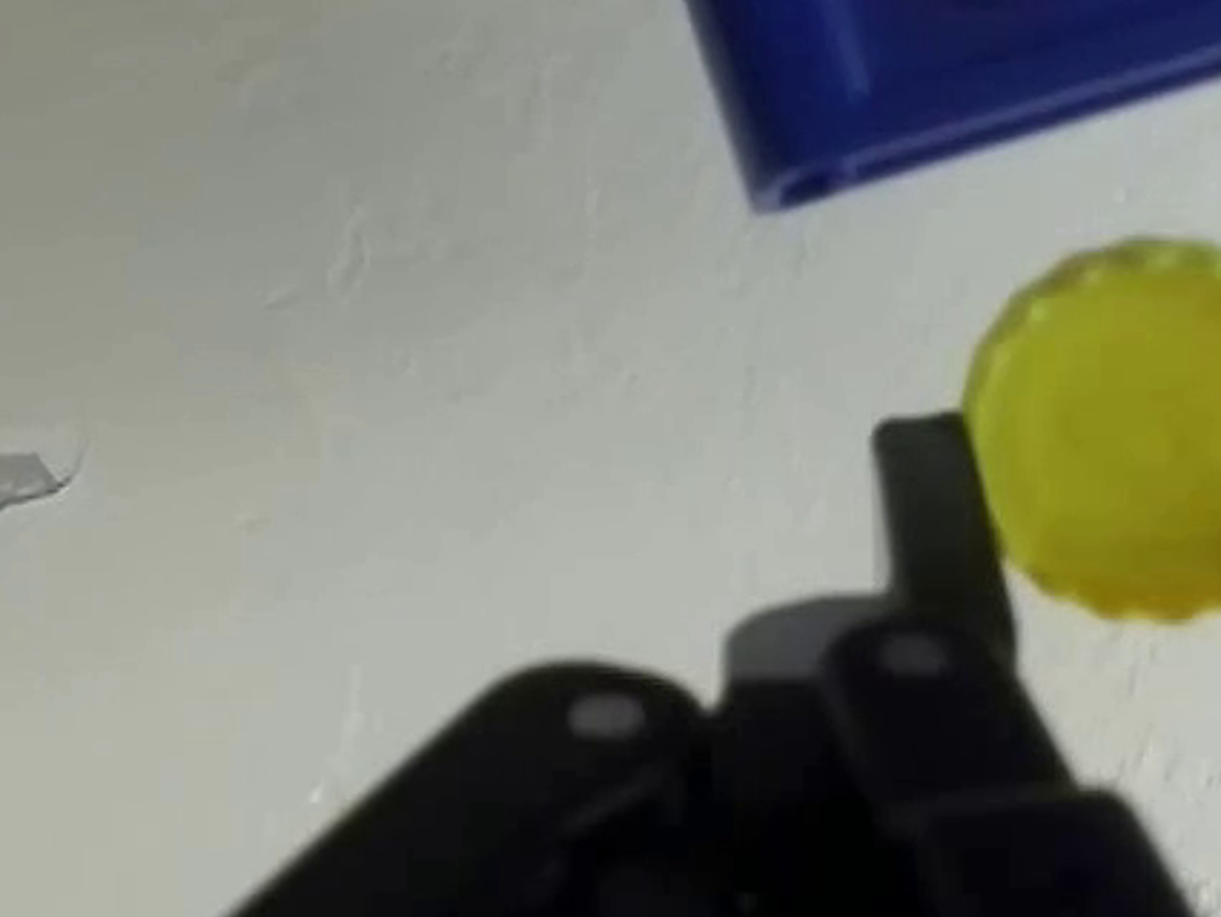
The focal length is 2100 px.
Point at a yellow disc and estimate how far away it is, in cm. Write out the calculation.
Location: (1167, 414)
Edge pixels: (1116, 245), (1216, 606)
Size in the image = sqrt((1216 - 1116)^2 + (606 - 245)^2) = 375 px
Physical size: about 2.9 cm
Distance = focal length * physical size / size in the image = 2100 * 2.9 / 375 = 16.2 cm
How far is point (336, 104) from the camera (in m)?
0.362
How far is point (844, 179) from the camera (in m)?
0.160
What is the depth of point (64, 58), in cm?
35.4
